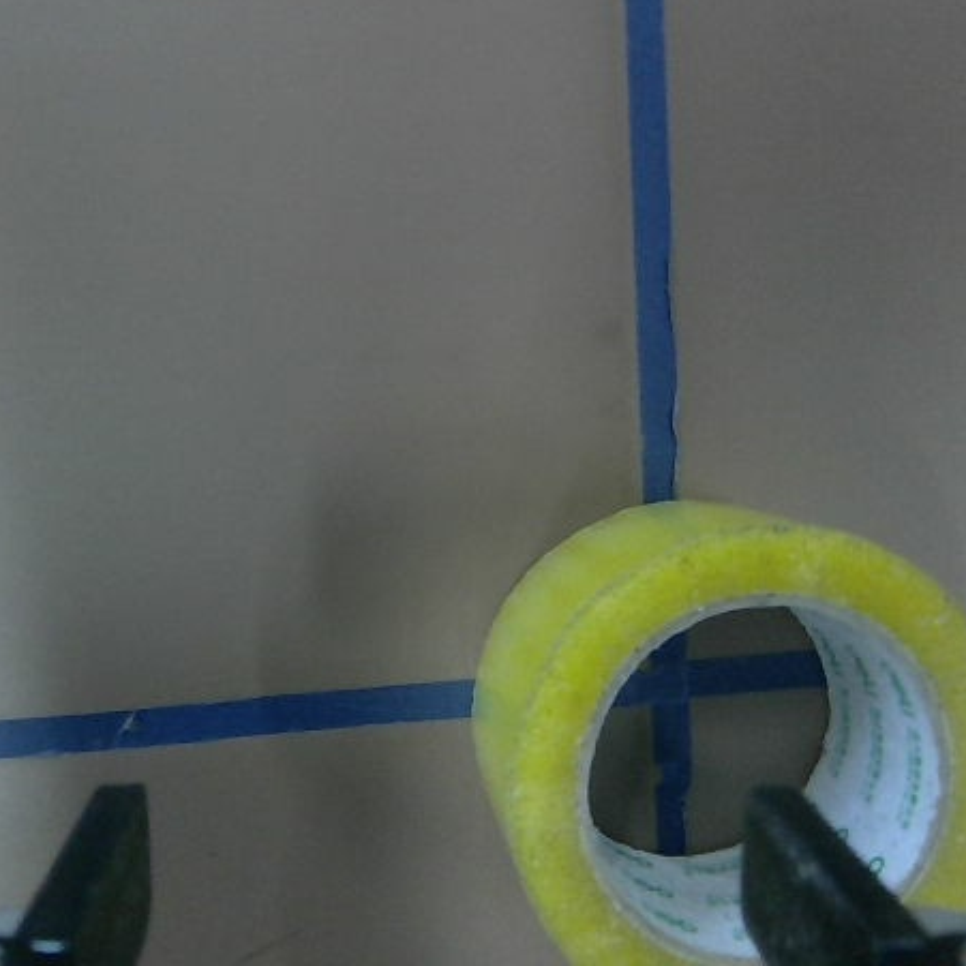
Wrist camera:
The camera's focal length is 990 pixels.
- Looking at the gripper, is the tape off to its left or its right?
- Right.
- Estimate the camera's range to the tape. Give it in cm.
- 20.9cm.
